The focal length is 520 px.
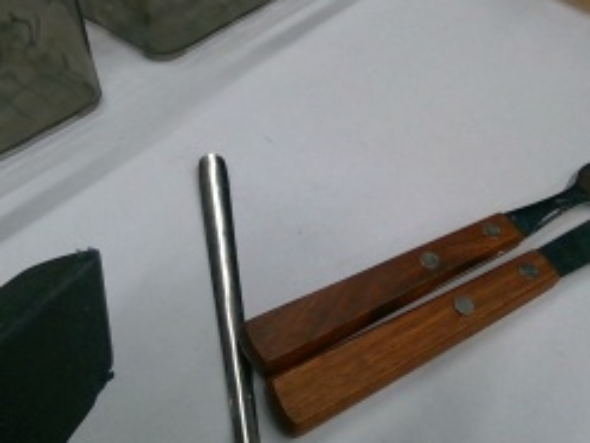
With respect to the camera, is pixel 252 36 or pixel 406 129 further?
pixel 252 36

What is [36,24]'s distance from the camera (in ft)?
0.555

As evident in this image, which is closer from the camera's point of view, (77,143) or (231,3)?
(77,143)

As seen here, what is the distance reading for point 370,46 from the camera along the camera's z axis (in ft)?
0.823

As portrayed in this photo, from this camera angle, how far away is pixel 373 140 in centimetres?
20.8

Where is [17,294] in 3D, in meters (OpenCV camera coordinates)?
(-0.039, 0.010, 0.073)

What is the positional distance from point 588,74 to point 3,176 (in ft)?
0.864

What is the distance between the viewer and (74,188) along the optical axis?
0.181m

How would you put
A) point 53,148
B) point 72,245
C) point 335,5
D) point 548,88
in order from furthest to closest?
point 335,5, point 548,88, point 53,148, point 72,245

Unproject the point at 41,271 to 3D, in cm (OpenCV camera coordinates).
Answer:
(-3.9, 0.8, 8.0)

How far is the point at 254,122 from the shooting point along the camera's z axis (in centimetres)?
21.0

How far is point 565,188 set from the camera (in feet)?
0.652

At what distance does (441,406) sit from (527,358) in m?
0.033

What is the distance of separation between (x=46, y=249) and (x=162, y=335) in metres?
0.049

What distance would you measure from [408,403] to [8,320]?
0.107 meters

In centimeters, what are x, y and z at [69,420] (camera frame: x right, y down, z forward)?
(-3.3, 3.0, 7.7)

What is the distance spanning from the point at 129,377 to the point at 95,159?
0.284 feet

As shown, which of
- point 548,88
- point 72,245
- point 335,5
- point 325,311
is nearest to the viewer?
point 325,311

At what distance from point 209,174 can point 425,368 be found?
0.100 meters

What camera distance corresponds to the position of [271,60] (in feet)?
0.777

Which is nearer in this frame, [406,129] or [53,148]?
[53,148]

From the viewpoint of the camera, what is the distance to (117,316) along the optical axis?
5.96 inches

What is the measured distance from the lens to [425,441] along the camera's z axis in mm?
134
